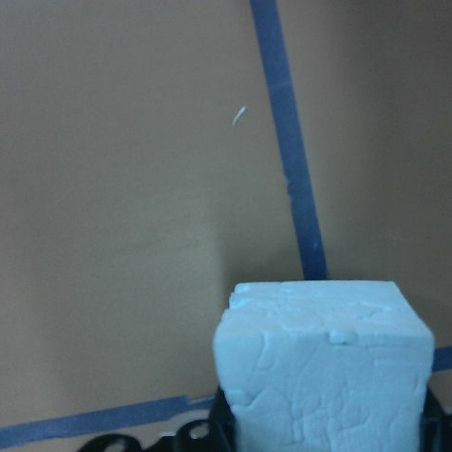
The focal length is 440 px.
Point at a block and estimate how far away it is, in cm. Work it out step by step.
Pixel: (324, 362)
Endpoints: (216, 366), (430, 366)
Size in pixels = 430 - 216 = 214 px
Actual size ≈ 5.8 cm
Depth = focal length · actual size / size in pixels = 440 · 5.8 / 214 = 11.9 cm
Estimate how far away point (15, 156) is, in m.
0.177
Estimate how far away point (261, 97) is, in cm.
17.1
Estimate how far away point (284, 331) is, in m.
0.119
